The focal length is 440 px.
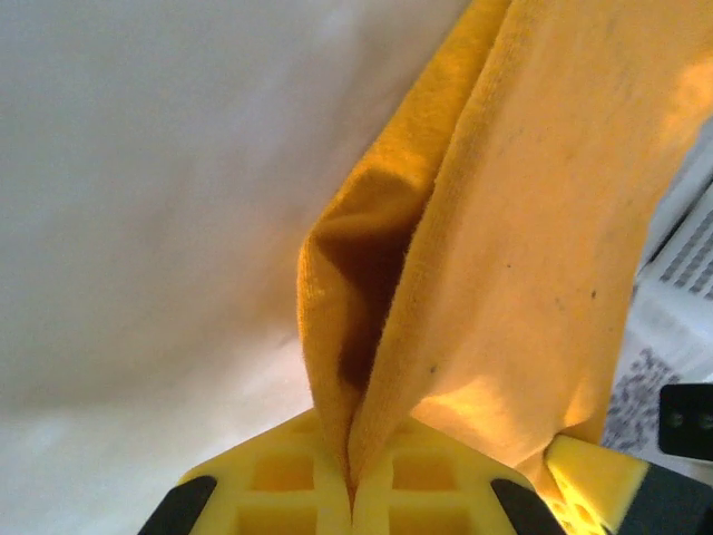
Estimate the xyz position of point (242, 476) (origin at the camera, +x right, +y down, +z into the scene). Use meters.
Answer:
(-0.016, 0.031, 0.066)

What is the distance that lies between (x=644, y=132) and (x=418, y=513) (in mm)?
190

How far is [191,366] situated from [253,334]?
1.5 cm

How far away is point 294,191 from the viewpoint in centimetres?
8.4

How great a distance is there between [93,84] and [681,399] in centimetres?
30.7

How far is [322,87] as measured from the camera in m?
0.076

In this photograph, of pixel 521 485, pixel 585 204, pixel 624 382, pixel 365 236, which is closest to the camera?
pixel 521 485

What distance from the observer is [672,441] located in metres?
0.242

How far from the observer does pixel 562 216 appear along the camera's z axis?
0.161 m

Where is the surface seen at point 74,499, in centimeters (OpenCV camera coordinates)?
(-5.5, 4.5, 8.6)

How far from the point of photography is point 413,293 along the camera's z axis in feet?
0.277

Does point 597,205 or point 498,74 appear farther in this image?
point 597,205

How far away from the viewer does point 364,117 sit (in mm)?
87

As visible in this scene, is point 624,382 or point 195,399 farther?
point 624,382

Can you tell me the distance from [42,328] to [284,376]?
0.197ft

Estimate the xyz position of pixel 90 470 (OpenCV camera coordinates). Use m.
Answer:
(-0.051, 0.039, 0.085)

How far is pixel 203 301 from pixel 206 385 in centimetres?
2.3

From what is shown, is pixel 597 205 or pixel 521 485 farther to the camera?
pixel 597 205

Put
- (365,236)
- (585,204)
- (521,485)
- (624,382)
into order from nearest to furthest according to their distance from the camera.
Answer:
(521,485) → (365,236) → (585,204) → (624,382)

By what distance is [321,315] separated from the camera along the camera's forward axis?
85 mm

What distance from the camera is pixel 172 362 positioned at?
0.085 m

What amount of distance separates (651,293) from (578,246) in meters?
0.365

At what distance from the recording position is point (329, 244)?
0.285ft
